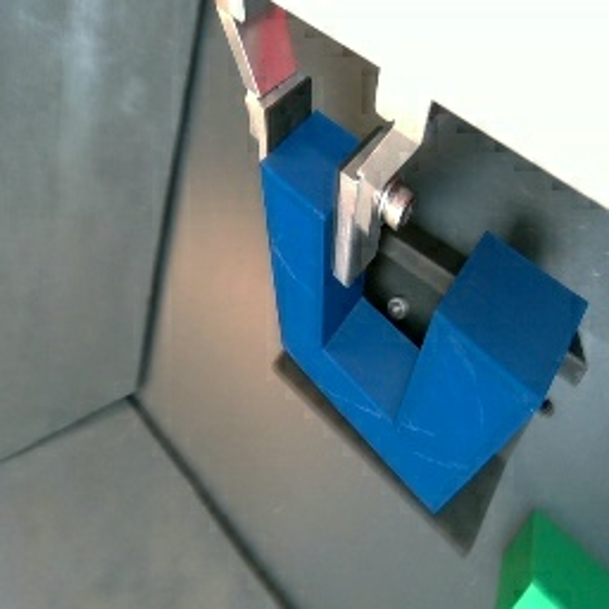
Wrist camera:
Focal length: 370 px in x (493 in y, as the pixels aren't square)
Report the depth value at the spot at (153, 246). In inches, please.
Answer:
12.1 in or so.
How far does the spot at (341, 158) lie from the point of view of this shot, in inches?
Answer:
About 5.1 in from the camera.
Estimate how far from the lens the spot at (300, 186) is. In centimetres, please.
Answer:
Maybe 12.5 cm.
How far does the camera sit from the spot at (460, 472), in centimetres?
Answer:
Around 13.5 cm.
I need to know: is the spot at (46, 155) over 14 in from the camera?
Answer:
No
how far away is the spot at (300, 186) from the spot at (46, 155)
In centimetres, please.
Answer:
About 24.5 cm.
